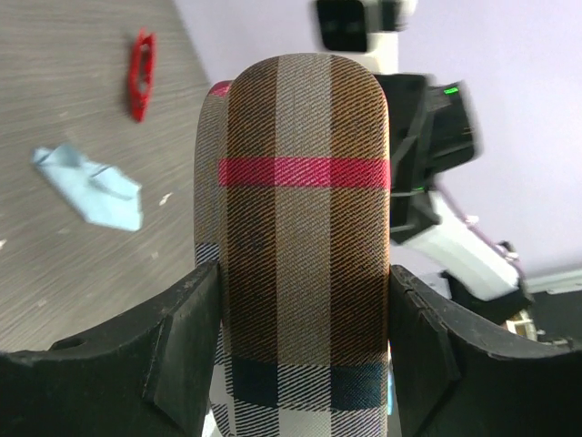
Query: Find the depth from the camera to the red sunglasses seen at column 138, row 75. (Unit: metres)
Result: 0.569 metres
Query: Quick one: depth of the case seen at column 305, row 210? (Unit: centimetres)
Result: 12.7 centimetres
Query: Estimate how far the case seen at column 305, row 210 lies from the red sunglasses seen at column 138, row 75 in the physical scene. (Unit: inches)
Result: 21.0 inches
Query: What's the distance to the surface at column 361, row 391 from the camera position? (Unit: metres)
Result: 0.127 metres
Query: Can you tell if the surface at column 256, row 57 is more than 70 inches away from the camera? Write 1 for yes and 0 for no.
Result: 0
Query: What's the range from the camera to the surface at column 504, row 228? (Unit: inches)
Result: 29.3 inches
